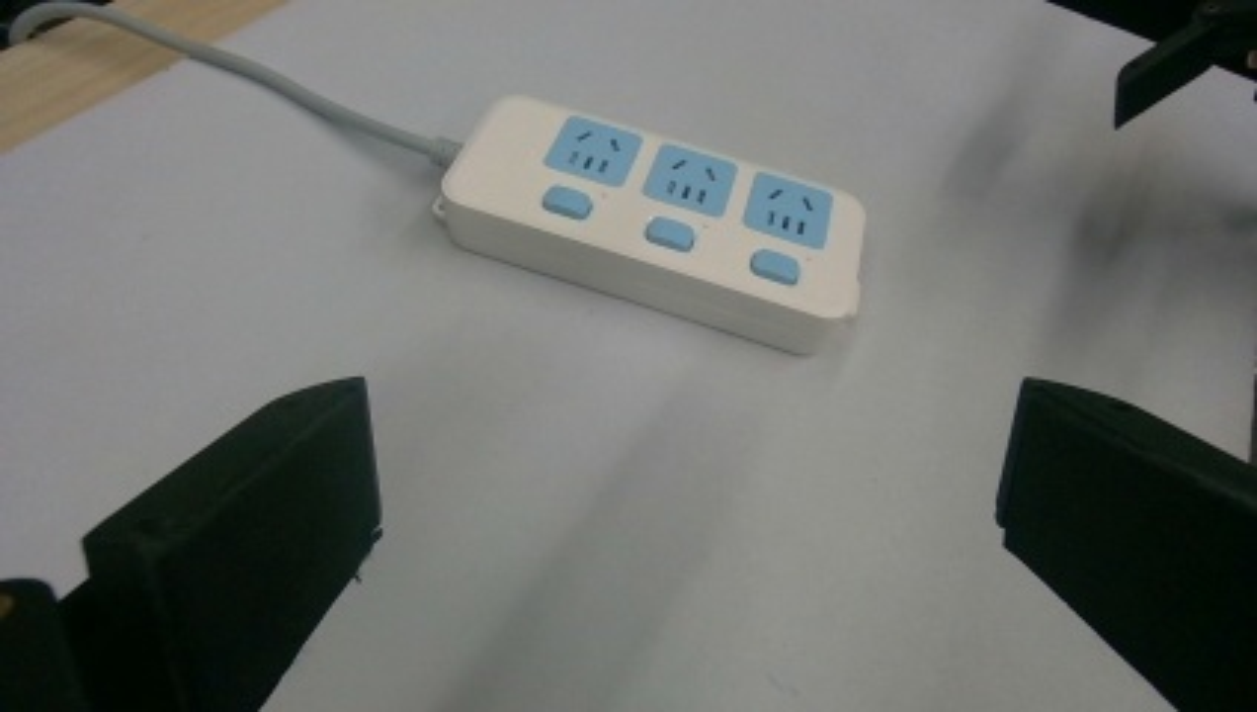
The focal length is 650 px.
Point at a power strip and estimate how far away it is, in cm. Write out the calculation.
Pixel: (686, 229)
Edge pixels: (458, 158), (857, 284)
Span in pixels = √((857 - 458)² + (284 - 158)²) = 418 px
Actual span ≈ 16.5 cm
Distance = focal length × actual span / span in pixels = 650 × 16.5 / 418 = 25.7 cm
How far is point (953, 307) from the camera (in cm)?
28.5
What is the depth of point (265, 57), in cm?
32.1
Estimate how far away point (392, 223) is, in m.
0.275
